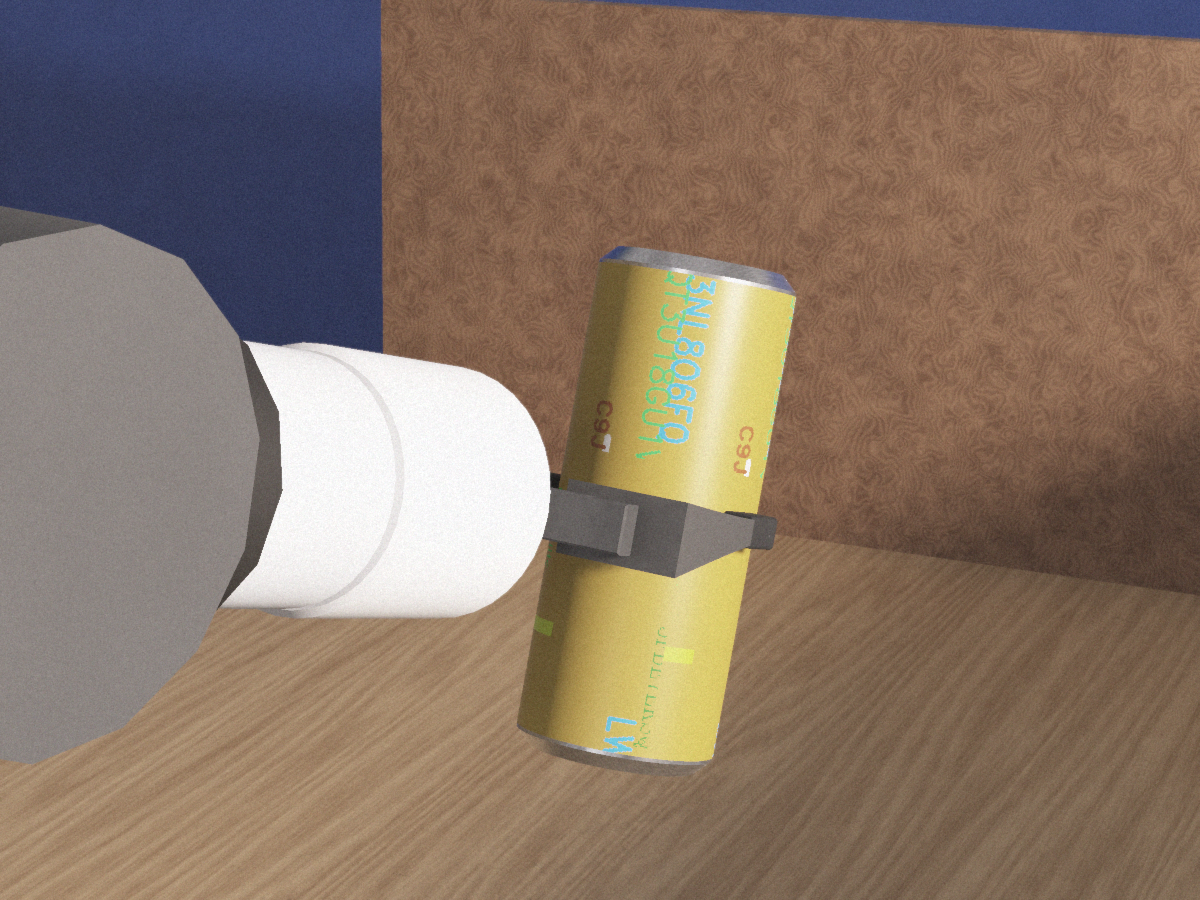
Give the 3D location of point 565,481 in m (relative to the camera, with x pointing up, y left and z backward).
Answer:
(-0.008, 0.009, -0.667)

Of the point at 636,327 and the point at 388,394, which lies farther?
the point at 636,327

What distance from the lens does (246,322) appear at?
3.780 meters

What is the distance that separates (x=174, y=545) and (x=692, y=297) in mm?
254

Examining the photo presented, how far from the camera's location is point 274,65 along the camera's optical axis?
144.08 inches

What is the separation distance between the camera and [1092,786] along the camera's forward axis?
1.445m

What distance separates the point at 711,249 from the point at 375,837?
2.092ft

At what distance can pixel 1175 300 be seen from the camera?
1726 millimetres

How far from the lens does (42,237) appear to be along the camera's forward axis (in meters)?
0.384

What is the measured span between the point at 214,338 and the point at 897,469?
1.447 metres

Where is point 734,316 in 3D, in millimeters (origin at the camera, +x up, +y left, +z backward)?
(34, -34, -650)

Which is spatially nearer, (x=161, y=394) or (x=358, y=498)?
(x=161, y=394)

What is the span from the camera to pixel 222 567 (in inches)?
16.88

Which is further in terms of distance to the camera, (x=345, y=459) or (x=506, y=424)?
(x=506, y=424)

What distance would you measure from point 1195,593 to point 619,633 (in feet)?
3.918

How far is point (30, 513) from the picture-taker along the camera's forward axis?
39.2cm

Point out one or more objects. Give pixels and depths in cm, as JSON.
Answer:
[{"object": "can", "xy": [669, 437], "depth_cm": 64.9}]

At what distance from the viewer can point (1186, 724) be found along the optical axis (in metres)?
1.538
